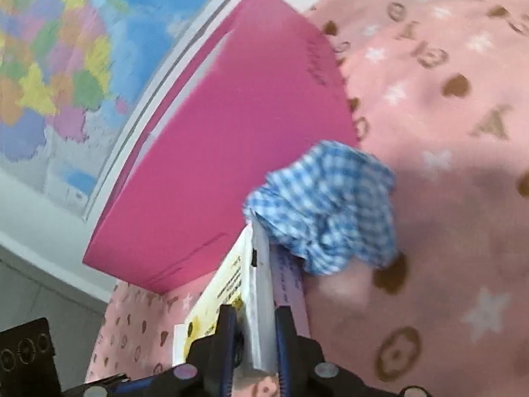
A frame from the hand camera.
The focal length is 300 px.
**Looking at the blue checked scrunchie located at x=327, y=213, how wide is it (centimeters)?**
5.9 cm

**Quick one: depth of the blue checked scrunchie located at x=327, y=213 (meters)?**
0.120 m

